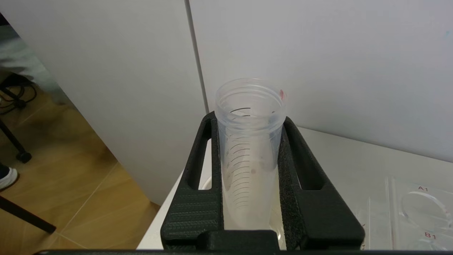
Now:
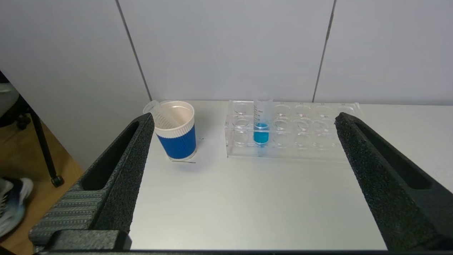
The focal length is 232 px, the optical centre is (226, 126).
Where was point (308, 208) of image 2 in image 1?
out of view
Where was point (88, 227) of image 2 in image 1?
on the gripper
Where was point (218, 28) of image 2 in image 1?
out of view
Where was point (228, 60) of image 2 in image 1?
[381, 66]
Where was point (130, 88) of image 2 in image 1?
[176, 78]
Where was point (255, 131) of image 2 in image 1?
out of view
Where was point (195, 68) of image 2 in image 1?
[300, 68]
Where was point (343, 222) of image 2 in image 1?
out of view
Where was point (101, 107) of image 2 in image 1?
[135, 94]
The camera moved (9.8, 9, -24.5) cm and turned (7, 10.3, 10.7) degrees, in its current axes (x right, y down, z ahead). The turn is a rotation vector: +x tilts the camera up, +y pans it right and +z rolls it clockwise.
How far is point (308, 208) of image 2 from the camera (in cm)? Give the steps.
Match in image 1: out of view, so can't triangulate
Depth by eye: about 36.7 cm
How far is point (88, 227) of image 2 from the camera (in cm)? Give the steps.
Match in image 1: it moves with the camera, so can't triangulate
Depth by eye: about 6.3 cm
